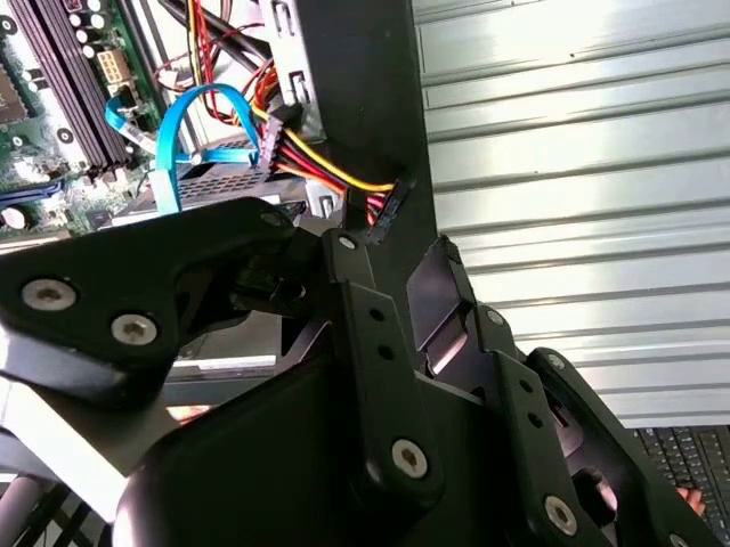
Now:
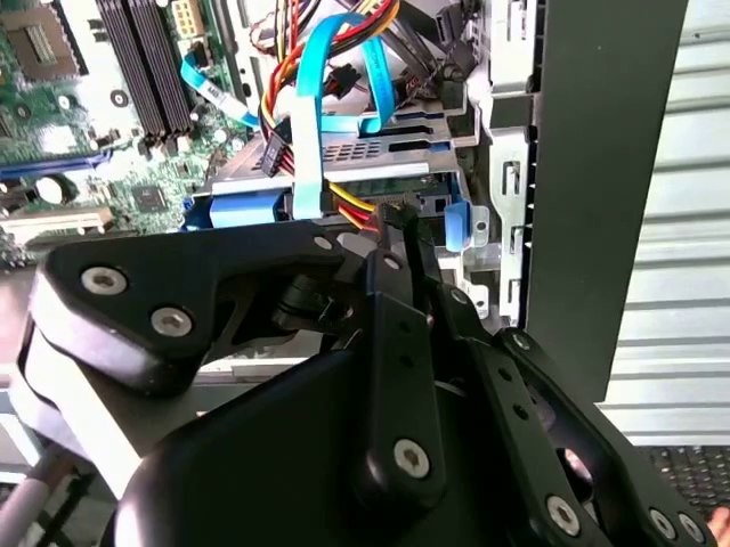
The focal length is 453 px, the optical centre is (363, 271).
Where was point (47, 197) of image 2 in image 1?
[12, 224]
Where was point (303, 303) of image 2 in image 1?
moved
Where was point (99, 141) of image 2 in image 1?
[51, 174]
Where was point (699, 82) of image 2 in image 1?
[578, 97]
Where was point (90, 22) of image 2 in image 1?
[31, 72]
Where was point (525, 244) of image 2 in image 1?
hidden
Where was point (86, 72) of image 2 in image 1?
[34, 114]
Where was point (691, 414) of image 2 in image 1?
[625, 399]
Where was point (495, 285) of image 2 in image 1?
hidden
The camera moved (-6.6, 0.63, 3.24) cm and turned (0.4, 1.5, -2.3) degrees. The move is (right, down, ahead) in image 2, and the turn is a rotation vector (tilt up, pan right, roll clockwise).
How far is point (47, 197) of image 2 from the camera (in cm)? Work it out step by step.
Match in image 1: (12, 224)
Lens distortion: small
With the camera's turn undone = (12, 224) rotated by (-0.4, -1.5, 2.3) degrees = (-5, 212)
Shift in x = -5 - 47 = -52 px
Pixels from centre = -5 - 363 = -368 px
Depth = (focal length × move right - pixels from centre × move ahead) / shift = (453 × (-6.6) - (-368) × 3.24) / (-52) = (-2989.8 - (-1192.32)) / (-52) = -1797.48 / (-52) = 34.6 cm
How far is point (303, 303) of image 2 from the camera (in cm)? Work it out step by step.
Match in image 1: it moved, so can't triangulate
Depth ≈ 11.0 cm
